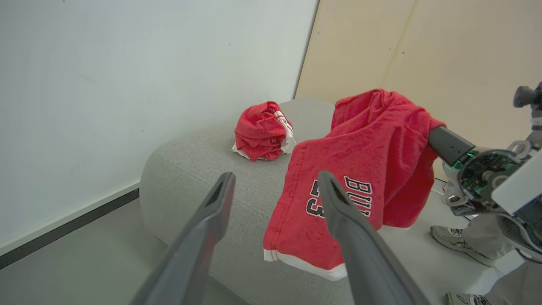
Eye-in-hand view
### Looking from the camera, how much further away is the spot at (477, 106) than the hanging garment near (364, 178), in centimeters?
about 99.8 cm

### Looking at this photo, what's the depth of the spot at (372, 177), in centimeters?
about 19.7 cm

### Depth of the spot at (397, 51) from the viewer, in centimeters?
about 128.7 cm

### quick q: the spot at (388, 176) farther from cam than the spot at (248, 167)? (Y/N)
N

